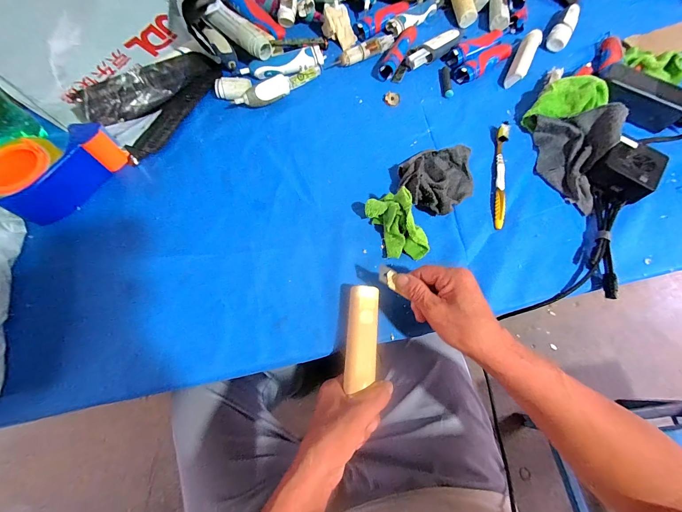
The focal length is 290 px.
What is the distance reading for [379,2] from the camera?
22.80 inches

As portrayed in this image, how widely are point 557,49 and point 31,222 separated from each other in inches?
35.52

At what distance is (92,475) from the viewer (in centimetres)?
83.7

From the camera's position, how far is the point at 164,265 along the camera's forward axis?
385 millimetres

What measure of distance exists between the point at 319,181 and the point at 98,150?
0.304 meters

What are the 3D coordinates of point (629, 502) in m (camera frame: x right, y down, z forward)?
(0.259, 0.221, 0.260)

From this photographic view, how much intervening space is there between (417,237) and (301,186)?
18.6cm

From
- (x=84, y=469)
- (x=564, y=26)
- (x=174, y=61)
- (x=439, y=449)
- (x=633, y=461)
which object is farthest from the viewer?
(x=84, y=469)

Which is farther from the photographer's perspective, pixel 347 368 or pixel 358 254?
pixel 358 254

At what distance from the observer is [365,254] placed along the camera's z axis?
15.57 inches

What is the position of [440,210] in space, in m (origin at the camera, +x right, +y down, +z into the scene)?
(0.140, -0.064, 0.407)

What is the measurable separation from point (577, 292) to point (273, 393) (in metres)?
0.557

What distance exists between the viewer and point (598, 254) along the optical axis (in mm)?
395

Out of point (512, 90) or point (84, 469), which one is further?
point (84, 469)

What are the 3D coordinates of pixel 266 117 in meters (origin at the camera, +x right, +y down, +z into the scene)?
(-0.123, -0.228, 0.476)

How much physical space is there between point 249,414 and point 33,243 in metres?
0.382

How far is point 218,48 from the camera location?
1.612ft

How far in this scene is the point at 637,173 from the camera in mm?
397

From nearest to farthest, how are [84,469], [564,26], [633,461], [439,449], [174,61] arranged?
[633,461] → [439,449] → [174,61] → [564,26] → [84,469]

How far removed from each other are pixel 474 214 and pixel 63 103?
649 millimetres

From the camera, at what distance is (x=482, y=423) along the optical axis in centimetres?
42.2

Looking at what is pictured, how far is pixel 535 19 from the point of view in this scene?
1.958 ft

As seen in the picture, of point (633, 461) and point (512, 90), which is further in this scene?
point (512, 90)
